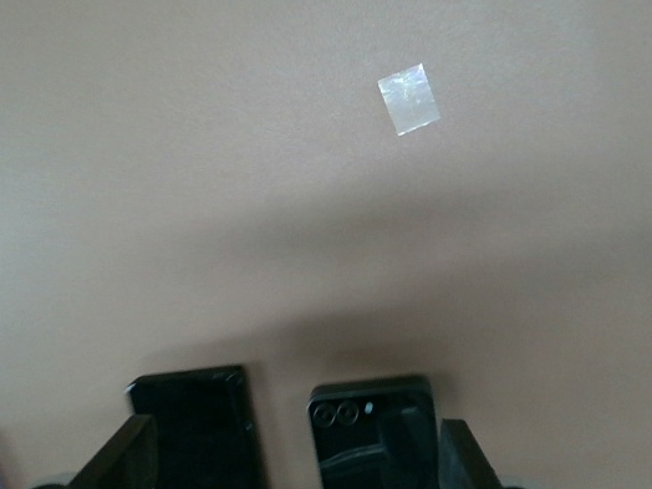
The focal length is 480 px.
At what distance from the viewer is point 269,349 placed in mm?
283

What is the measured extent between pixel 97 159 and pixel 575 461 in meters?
0.325

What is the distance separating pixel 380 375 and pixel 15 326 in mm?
224

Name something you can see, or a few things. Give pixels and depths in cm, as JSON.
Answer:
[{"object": "long black slab", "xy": [207, 453], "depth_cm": 28.8}, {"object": "small squarish black phone", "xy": [377, 463], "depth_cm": 27.7}]

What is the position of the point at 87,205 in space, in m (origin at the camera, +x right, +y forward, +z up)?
(-0.136, 0.275, 0.022)

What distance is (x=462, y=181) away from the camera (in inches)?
9.99

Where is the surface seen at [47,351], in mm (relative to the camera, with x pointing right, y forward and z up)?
(-172, 296, -66)

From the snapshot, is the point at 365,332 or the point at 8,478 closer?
the point at 365,332

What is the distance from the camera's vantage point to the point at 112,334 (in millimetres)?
290

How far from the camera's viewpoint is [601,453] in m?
0.276

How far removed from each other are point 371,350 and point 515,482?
11.9 cm

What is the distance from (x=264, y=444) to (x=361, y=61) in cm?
23.0

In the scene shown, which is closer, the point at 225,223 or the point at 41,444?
the point at 225,223

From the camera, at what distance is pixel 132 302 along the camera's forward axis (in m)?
0.285

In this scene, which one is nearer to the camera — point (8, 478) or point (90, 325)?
point (90, 325)

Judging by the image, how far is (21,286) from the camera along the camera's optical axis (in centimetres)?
28.9

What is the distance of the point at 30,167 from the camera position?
0.898 feet

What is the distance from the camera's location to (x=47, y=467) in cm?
31.3
